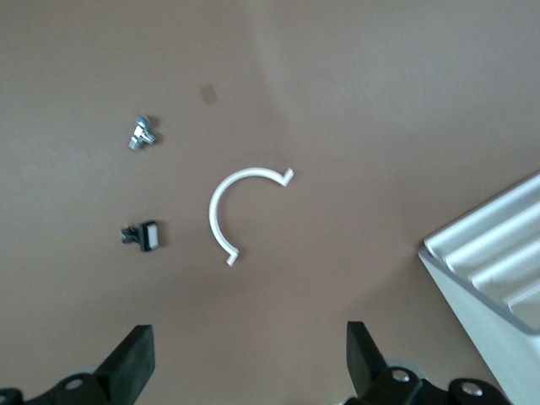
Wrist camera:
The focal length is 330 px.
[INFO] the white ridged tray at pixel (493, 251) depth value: 50.2 centimeters
